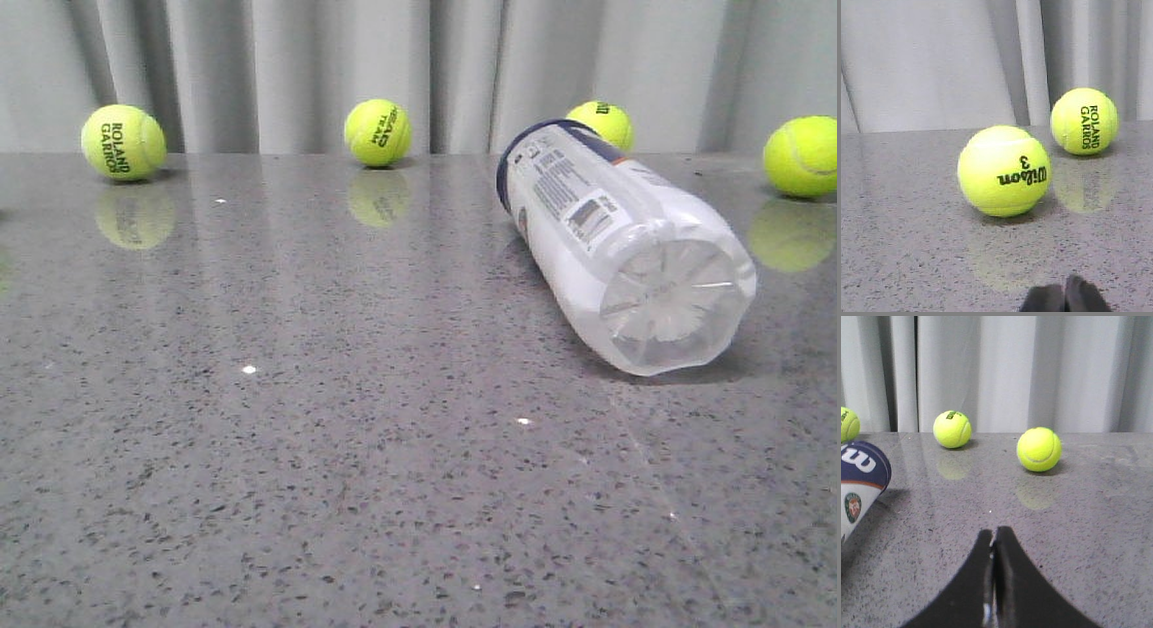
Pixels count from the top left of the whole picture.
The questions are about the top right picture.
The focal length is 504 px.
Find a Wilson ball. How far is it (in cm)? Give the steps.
Location: (1005, 171)
Opposite edges: (957, 171), (1050, 171)
Size in pixels = 1050 - 957 = 93 px
Actual size ≈ 6.7 cm
Depth = focal length · actual size / size in pixels = 504 · 6.7 / 93 = 36.3 cm
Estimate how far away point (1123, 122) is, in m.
0.637
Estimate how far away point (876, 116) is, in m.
0.636
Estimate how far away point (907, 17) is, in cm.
58.7
